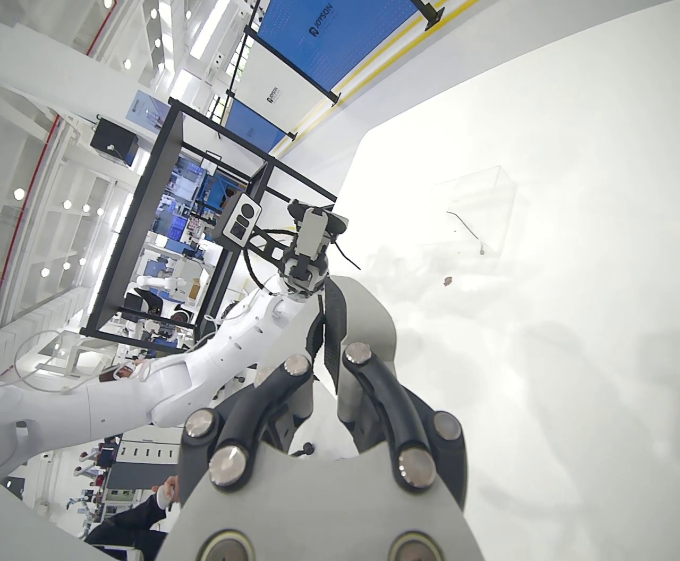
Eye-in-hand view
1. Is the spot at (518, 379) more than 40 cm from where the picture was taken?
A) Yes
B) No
B
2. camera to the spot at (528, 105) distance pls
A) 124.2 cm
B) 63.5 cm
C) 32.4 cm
C
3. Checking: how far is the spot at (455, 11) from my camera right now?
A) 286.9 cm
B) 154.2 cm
B
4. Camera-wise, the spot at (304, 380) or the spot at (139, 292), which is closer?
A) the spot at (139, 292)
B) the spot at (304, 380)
B
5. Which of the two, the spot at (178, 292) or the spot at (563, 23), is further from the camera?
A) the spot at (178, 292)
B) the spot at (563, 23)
A
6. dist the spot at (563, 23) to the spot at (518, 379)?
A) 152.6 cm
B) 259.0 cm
A
